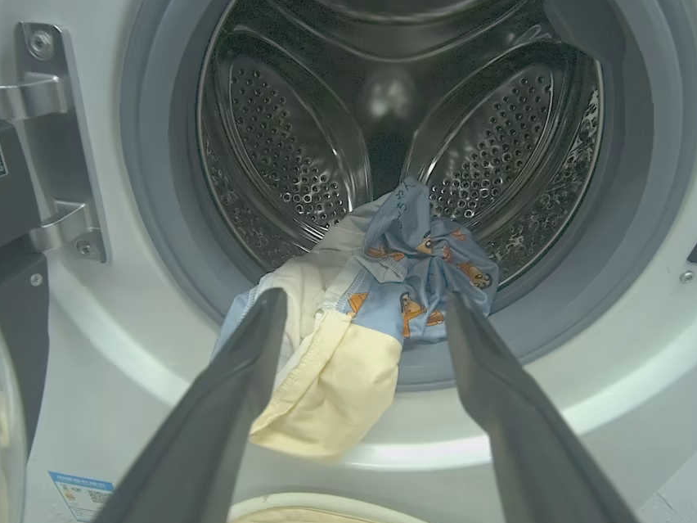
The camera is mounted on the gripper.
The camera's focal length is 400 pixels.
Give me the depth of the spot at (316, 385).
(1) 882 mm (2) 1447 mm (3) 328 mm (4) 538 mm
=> 3
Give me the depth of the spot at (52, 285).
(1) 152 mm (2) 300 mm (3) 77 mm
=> 2
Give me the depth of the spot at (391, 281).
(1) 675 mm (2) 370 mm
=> 2
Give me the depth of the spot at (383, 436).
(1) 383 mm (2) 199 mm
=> 1
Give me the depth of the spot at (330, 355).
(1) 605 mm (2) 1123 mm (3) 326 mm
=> 3
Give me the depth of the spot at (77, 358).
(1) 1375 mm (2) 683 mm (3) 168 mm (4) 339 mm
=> 4
